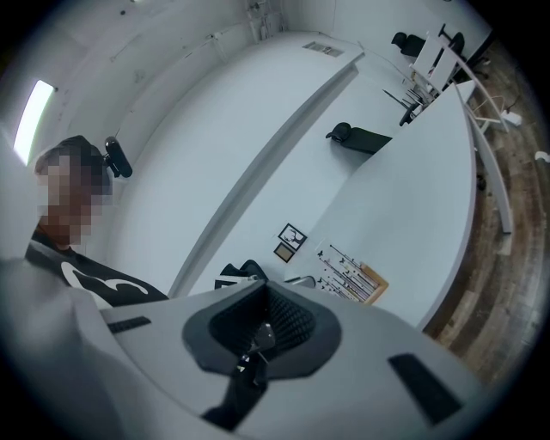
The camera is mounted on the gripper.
The point at (x=249, y=126) has a depth from the camera of 98.9 centimeters.
The point at (x=166, y=125) has a depth from the camera of 113.2 centimeters.
The point at (x=161, y=222) has a depth from the camera of 108.4 centimeters.
The point at (x=186, y=197) has a depth from the camera of 105.2 centimeters.
The point at (x=265, y=159) has a depth from the camera of 109.0 centimeters.
The point at (x=304, y=224) has a depth from the camera of 104.6 centimeters.
